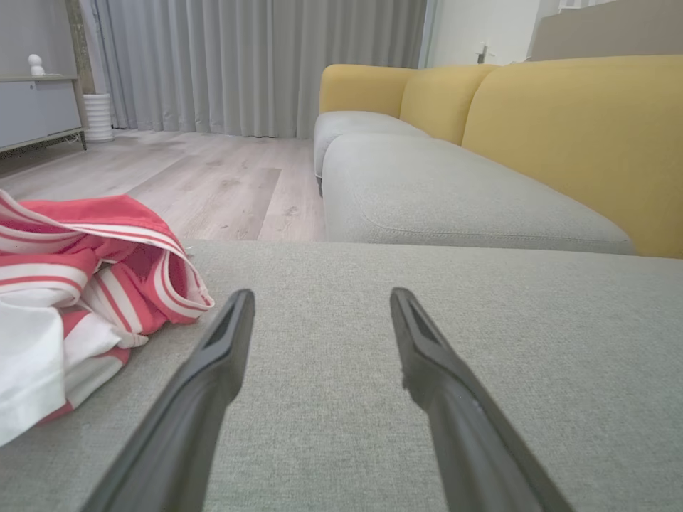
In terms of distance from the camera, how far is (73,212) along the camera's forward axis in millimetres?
226

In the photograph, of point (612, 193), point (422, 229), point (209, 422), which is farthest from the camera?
point (612, 193)

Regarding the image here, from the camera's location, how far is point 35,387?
0.504 feet

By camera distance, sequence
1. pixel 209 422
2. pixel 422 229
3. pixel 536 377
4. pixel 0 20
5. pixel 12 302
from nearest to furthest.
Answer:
pixel 209 422, pixel 12 302, pixel 536 377, pixel 422 229, pixel 0 20

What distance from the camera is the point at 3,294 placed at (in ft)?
0.570

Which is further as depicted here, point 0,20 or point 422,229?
point 0,20

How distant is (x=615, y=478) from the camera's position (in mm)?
183

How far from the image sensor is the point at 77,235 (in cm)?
22.2

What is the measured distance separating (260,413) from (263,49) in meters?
3.679

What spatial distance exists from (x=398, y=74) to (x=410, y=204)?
2313 mm

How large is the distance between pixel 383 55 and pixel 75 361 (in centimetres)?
376.3

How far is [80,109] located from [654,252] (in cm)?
315.0

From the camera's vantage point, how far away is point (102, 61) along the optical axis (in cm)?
302.3

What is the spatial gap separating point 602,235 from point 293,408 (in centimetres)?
70.5

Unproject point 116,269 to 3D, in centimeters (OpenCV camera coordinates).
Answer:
(-16.4, 1.0, 24.2)

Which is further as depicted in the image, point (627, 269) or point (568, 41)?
point (568, 41)

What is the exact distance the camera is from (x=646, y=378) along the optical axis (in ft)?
0.815

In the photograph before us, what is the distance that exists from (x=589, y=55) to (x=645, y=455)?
157.3 cm

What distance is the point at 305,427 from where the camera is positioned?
0.637ft

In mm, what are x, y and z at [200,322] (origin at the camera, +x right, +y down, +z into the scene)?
(-112, 53, 267)

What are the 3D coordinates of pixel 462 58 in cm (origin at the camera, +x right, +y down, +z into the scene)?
(81.3, -132.8, 242.1)

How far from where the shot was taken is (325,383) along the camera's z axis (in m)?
0.223

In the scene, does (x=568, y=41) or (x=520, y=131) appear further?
(x=568, y=41)
